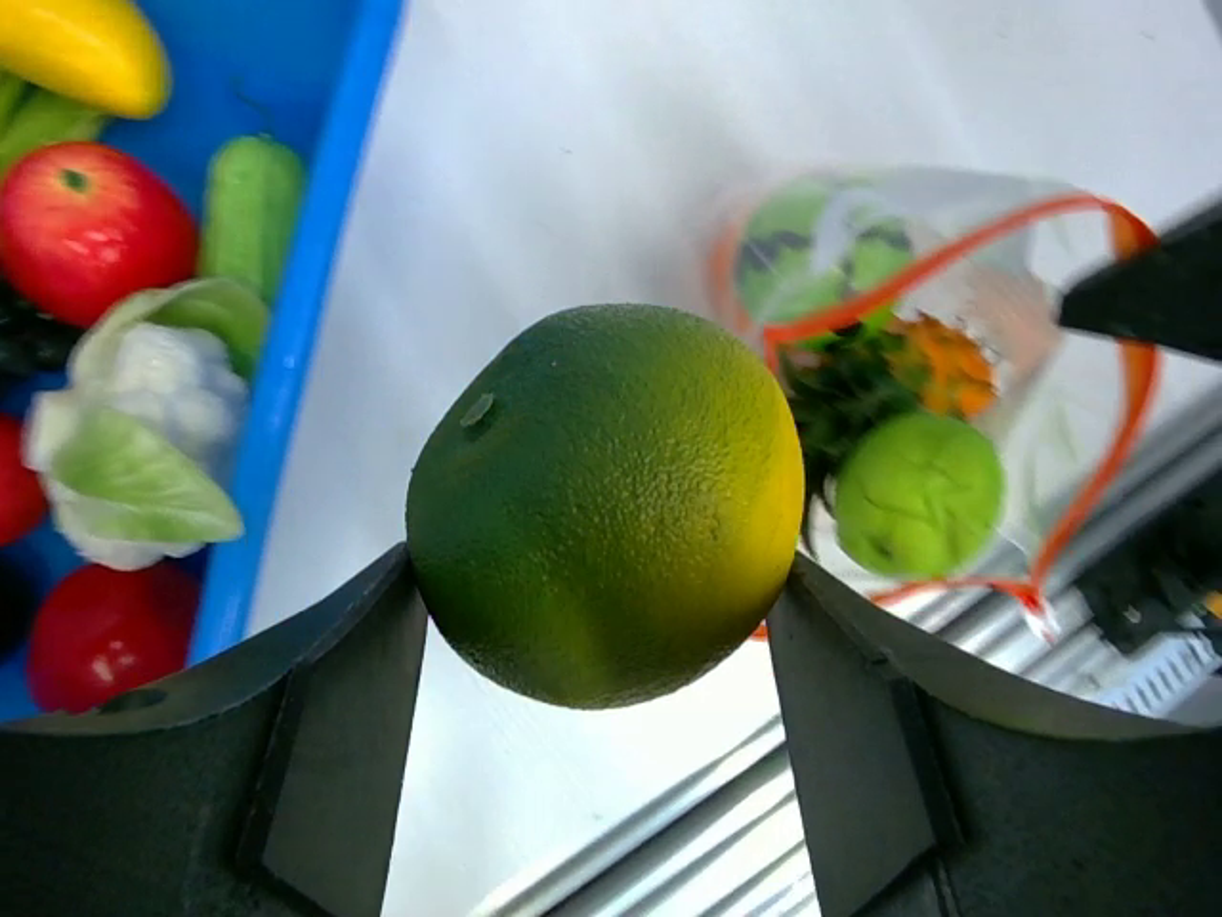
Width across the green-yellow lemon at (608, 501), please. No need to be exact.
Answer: Measured across, the green-yellow lemon at (608, 501) comes to 0.07 m.
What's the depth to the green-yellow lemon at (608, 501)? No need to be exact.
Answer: The camera sees the green-yellow lemon at (608, 501) at a depth of 0.11 m.
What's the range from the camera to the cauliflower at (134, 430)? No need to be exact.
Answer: From the viewpoint of this photo, the cauliflower at (134, 430) is 0.28 m away.
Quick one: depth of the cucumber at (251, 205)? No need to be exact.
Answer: The distance between the lens and the cucumber at (251, 205) is 0.35 m.
